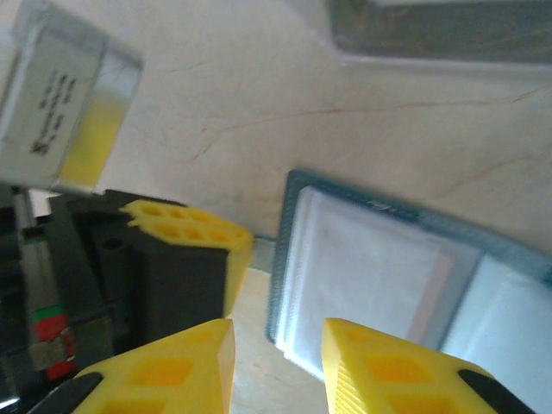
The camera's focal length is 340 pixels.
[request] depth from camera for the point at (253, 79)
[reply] 15.3 centimeters
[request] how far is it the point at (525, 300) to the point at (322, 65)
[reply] 10.8 centimeters
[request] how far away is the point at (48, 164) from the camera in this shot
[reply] 8.4 centimeters
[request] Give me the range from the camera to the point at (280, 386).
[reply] 20.7 centimeters
